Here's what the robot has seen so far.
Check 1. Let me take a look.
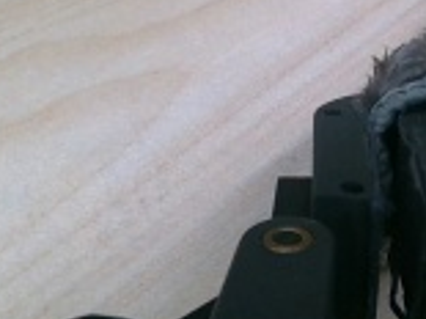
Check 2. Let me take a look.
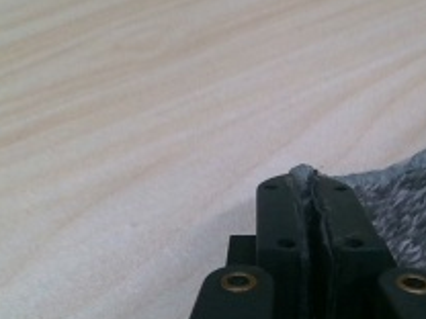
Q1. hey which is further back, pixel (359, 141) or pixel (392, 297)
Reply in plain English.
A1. Of the two, pixel (359, 141) and pixel (392, 297), the farther is pixel (359, 141).

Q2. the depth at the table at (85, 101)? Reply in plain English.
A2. The table at (85, 101) lies at roughly 15.1 centimetres from the camera.

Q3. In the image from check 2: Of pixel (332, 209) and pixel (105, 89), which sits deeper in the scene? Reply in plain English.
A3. When pixel (332, 209) and pixel (105, 89) are compared by camera distance, the farther is pixel (105, 89).

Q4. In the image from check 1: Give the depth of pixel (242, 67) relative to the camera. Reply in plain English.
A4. The distance between the camera and pixel (242, 67) comes out to 13.9 centimetres.

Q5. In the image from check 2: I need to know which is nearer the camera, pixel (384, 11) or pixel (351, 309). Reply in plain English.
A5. Looking at pixel (384, 11) and pixel (351, 309), what sits nearer the lens is pixel (351, 309).

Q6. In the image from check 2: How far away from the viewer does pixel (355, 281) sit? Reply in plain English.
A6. The estimated depth of pixel (355, 281) from the camera is 7.4 centimetres.

